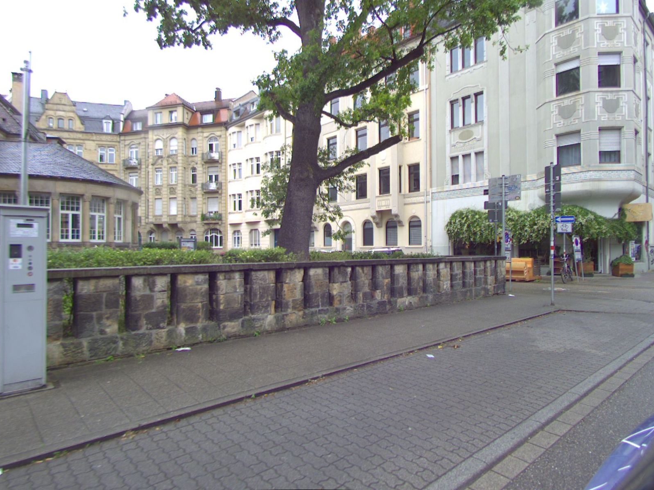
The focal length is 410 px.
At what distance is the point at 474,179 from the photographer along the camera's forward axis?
25820 millimetres

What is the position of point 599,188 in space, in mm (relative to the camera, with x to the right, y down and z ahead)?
(13337, -2710, 20537)

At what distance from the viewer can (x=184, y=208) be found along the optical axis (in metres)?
49.9

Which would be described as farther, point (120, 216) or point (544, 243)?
point (544, 243)

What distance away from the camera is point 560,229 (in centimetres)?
1958

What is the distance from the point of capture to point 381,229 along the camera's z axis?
31217 mm

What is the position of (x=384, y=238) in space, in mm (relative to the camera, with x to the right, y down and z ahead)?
(4368, -466, 31094)

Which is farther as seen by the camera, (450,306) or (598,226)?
(598,226)

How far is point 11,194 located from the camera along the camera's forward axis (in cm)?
2314

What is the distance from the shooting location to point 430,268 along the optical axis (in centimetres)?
966

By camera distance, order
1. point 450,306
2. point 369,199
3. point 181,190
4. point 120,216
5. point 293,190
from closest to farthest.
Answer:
point 450,306
point 293,190
point 120,216
point 369,199
point 181,190

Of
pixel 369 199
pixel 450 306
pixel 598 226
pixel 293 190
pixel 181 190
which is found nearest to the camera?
pixel 450 306

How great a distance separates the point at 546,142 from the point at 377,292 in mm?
18636

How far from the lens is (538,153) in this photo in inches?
907

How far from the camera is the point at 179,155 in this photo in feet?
160

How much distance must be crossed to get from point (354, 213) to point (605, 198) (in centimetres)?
1702

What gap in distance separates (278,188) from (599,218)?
646 inches

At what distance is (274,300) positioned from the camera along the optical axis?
21.4 feet

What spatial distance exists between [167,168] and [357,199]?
92.5ft

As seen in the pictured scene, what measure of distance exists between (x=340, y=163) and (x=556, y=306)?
7.14 m

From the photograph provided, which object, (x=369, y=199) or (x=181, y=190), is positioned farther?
(x=181, y=190)

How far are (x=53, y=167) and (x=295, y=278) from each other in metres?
21.2

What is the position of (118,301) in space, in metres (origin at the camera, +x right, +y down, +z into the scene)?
(-2.57, 0.67, 4.89)
